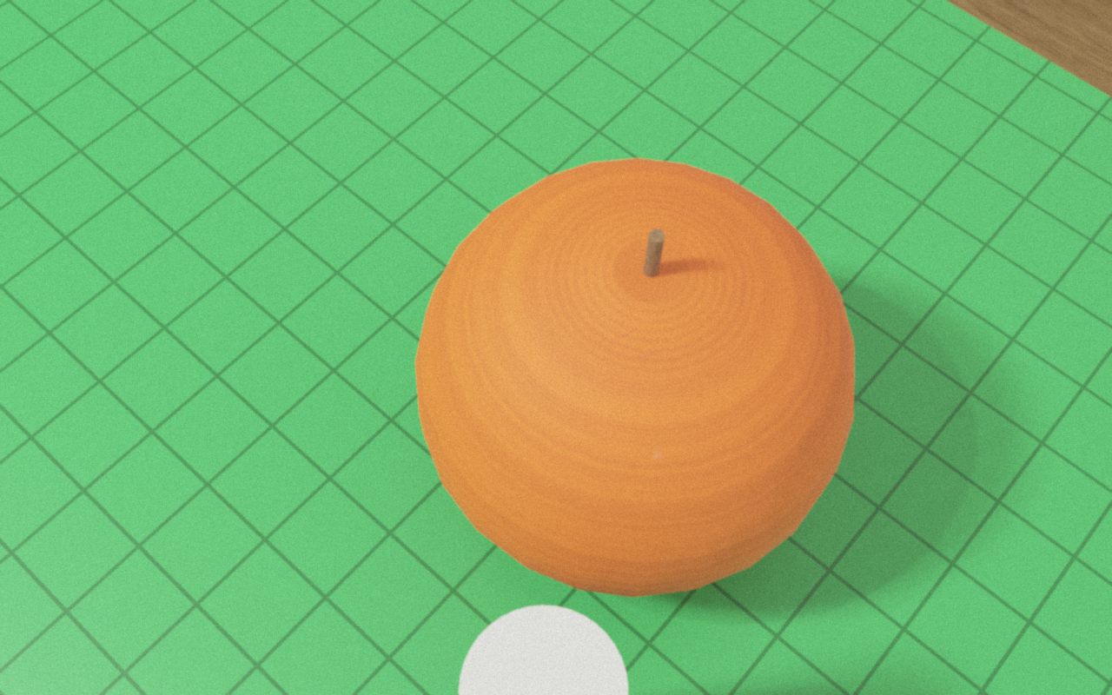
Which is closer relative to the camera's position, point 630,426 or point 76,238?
point 630,426

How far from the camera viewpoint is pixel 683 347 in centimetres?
17.7

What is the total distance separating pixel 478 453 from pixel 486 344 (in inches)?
0.72

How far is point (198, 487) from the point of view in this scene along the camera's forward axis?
0.24 meters

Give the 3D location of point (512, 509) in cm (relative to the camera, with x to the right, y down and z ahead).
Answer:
(-0.7, 2.7, 18.8)

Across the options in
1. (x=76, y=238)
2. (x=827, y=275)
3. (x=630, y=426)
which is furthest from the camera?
(x=76, y=238)

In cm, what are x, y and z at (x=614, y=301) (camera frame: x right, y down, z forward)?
(0.9, -0.7, 17.9)

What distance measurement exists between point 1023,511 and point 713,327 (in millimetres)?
106

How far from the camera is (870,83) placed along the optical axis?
0.30 m

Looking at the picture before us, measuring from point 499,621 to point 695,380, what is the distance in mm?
50

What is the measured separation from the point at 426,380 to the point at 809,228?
12.0 cm

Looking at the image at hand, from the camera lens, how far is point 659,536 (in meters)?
0.18

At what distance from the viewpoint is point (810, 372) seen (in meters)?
0.18

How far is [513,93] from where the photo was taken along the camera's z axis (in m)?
0.29

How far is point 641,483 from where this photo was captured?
17.8cm

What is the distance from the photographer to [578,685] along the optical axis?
5.79 inches

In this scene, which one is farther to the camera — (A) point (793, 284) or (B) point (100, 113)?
(B) point (100, 113)

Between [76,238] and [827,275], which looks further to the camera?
[76,238]

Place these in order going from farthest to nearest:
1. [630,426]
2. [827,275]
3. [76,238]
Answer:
[76,238]
[827,275]
[630,426]

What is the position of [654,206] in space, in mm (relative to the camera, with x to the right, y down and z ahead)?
(16, -24, 190)

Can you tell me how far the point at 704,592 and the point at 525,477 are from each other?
6.9 centimetres

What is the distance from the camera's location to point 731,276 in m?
0.18

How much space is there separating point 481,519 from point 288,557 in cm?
5.9
